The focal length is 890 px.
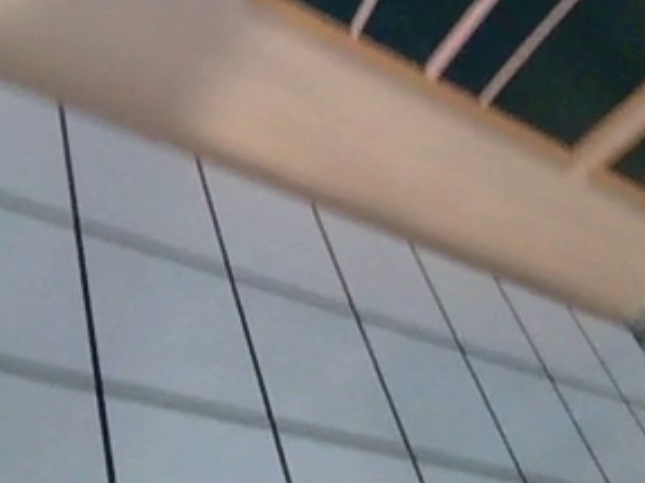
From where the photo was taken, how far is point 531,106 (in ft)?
2.202

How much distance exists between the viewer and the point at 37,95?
0.500 meters

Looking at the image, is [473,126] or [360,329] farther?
[473,126]

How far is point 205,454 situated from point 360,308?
0.202m

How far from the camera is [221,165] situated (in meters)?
0.613

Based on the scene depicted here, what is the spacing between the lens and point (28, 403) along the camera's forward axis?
35.0 cm

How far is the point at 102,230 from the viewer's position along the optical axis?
1.501ft

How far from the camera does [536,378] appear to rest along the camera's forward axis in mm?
678

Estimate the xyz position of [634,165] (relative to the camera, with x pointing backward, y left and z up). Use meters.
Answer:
(-0.757, -0.245, 0.061)

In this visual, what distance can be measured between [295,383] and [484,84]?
0.897ft

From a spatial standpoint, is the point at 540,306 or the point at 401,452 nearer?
the point at 401,452

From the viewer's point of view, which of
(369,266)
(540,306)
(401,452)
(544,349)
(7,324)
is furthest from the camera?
(540,306)

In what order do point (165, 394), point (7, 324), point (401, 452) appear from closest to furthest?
1. point (7, 324)
2. point (165, 394)
3. point (401, 452)

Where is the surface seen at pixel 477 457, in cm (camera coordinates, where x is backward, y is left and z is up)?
(-55.3, -9.0, -12.8)

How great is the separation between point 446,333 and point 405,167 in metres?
0.127

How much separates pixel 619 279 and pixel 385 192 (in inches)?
11.93

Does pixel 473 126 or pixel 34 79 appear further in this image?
pixel 473 126

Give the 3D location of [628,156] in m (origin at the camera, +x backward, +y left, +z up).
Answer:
(-0.747, -0.237, 0.068)

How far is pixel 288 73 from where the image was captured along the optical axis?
0.576 m

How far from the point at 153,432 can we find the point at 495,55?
1.208 ft

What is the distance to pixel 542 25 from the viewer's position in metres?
0.618

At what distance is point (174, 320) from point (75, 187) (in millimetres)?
92

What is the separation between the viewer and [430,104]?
25.07 inches
